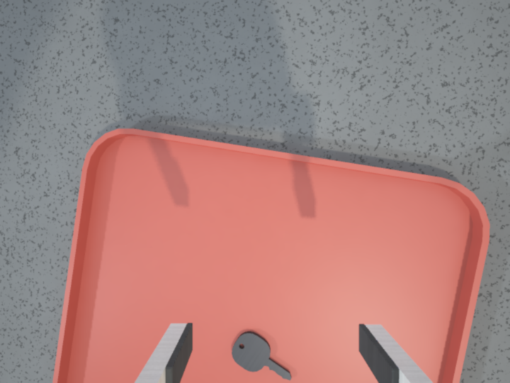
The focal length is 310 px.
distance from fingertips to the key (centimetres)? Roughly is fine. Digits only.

11

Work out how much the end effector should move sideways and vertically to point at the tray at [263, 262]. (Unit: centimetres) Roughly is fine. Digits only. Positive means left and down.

0, -1

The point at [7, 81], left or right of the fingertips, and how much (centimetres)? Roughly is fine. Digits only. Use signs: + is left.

22

